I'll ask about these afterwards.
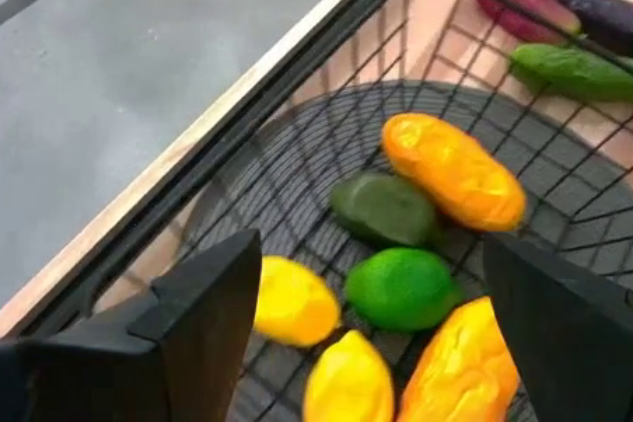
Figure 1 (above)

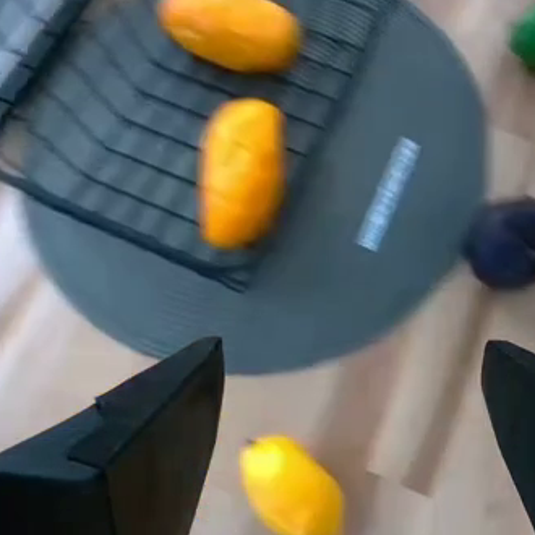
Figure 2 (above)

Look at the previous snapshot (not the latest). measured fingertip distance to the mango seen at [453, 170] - 0.20 metres
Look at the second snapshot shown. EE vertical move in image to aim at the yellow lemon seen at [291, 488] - down
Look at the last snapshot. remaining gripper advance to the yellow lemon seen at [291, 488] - 0.14 metres
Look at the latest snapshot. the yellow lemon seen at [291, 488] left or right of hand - left
